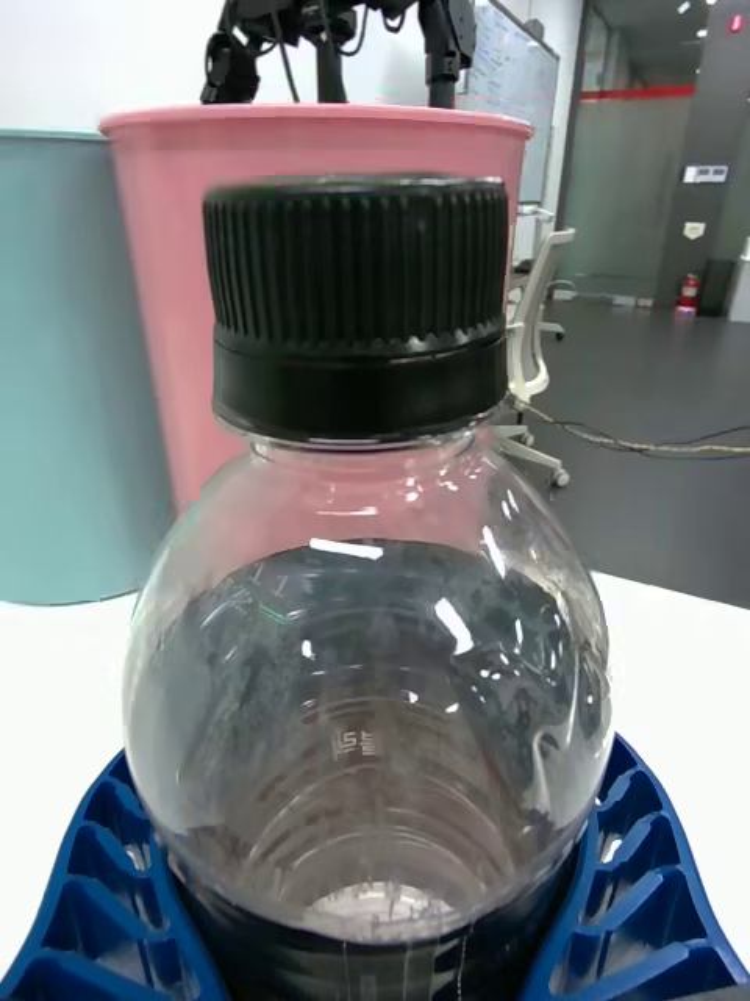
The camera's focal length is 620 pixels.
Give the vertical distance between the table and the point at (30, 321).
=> Its height is 14.8cm.
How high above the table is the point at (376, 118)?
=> Its height is 21.7cm.
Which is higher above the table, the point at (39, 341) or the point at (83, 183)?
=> It's the point at (83, 183).
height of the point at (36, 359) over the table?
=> It's 13.2cm up.
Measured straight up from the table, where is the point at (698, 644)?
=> It's 0.0cm up.
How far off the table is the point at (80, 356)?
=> It's 13.2cm up.
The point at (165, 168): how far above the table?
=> Its height is 20.5cm.
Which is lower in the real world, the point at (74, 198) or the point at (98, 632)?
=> It's the point at (98, 632).
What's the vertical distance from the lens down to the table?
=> It's 19.8cm up.
